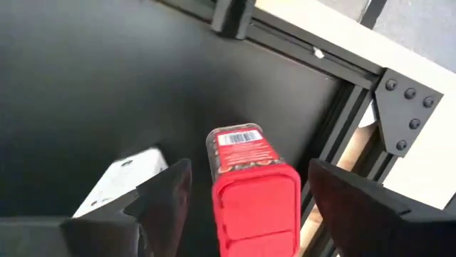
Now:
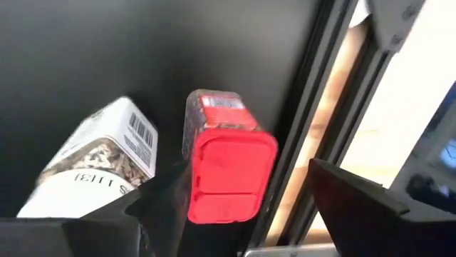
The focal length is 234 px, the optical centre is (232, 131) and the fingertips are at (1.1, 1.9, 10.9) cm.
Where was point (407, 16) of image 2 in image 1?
[412, 128]
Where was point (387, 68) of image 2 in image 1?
[392, 168]
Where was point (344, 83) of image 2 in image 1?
[351, 170]
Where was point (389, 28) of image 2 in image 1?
[393, 135]
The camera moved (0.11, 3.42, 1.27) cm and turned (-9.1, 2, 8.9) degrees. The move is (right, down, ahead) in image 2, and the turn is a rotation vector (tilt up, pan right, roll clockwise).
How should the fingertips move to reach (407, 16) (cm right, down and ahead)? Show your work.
In image 1: (412, 128)
Lens distortion: small
With the camera's turn undone = (412, 128) rotated by (9.1, -2, -8.9) degrees = (398, 64)
Disparity in y = 64 − 16 = 48 px
Pixels from centre = 64 − 131 = -67 px
Depth = (focal length × move down − pixels from centre × move ahead) ÷ disparity = (234 × 3.42 − (-67) × 1.27) ÷ 48 = (800.28 − (-85.09)) ÷ 48 = 885.37 ÷ 48 = 18.4 cm
Right of the camera ≈ 14.0 cm
Down from the camera ≈ -9.2 cm
From the fingertips = (right, down, depth) − fingertips = (14.0, -9.2, 18.4) − (1.1, 1.9, 10.9) = (12.9, -11.1, 7.5) cm
Between the fingers? no
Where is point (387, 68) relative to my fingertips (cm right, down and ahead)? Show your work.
In image 1: (392, 168)
Lens distortion: small
With the camera's turn undone = (392, 168) rotated by (9.1, -2, -8.9) degrees = (381, 106)
Disparity in y = 106 − 68 = 38 px
Pixels from centre = 106 − 131 = -25 px
Depth = (focal length × move down − pixels from centre × move ahead) ÷ disparity = (234 × 3.42 − (-25) × 1.27) ÷ 38 = (800.28 − (-31.75)) ÷ 38 = 832.03 ÷ 38 = 21.9 cm
Right of the camera ≈ 14.7 cm
Down from the camera ≈ -6.0 cm
From the fingertips = (right, down, depth) − fingertips = (14.7, -6.0, 21.9) − (1.1, 1.9, 10.9) = (13.6, -7.9, 11.0) cm
Between the fingers? no
